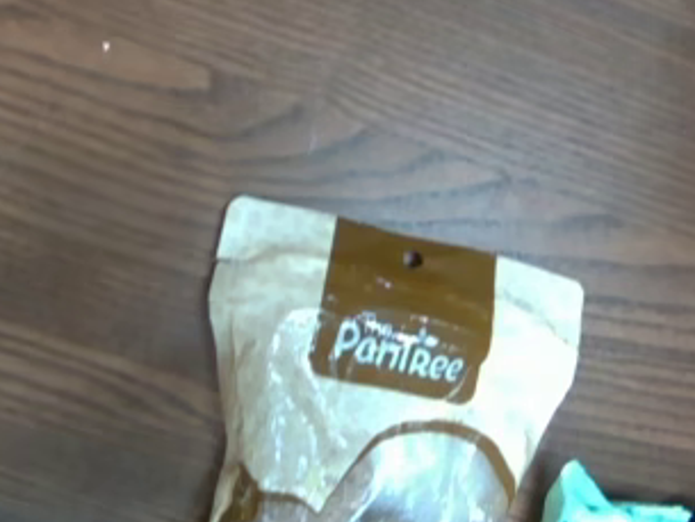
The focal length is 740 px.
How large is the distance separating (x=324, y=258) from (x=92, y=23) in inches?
5.33

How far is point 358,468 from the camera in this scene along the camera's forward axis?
0.28 meters

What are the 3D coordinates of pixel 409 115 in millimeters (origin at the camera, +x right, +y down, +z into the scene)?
(26, -62, 314)

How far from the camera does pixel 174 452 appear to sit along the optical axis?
29.7cm

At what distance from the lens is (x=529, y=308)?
0.31 metres

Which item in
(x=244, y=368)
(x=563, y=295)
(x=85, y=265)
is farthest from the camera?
(x=563, y=295)

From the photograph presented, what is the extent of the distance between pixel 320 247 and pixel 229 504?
10.3cm

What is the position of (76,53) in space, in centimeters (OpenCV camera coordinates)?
(-11.0, -8.4, 29.6)

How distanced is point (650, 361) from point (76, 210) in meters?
0.25

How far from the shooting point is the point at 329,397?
0.910 ft

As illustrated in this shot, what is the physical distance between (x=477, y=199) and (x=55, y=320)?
180mm

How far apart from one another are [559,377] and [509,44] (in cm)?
14.3

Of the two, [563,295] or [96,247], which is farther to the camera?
[563,295]

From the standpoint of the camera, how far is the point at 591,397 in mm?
321

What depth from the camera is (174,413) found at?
0.976 ft

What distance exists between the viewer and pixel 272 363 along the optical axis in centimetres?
27.3

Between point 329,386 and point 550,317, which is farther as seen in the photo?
point 550,317

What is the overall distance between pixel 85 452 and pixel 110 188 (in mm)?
106

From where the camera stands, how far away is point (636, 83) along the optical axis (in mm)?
329

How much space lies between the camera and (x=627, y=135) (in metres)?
0.33

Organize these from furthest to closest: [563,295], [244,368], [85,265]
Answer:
[563,295] > [85,265] > [244,368]

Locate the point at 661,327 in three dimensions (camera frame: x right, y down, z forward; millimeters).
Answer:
(137, 29, 327)

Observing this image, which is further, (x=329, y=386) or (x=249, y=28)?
(x=249, y=28)
